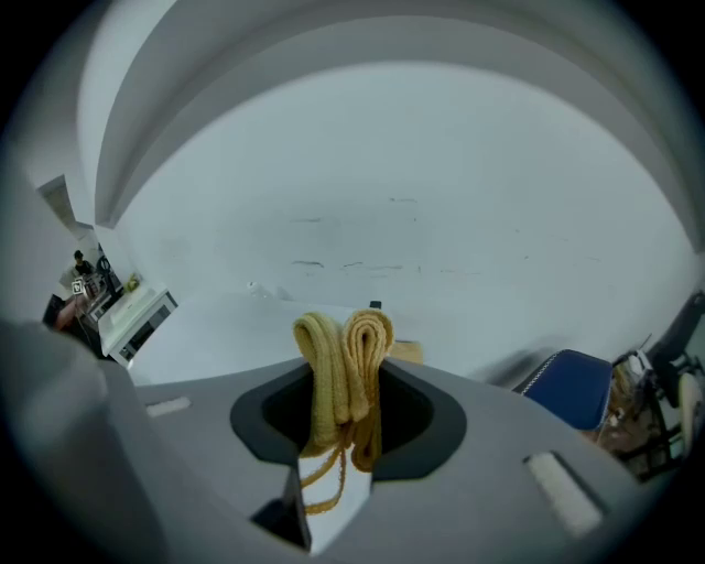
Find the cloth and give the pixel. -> (x=344, y=364)
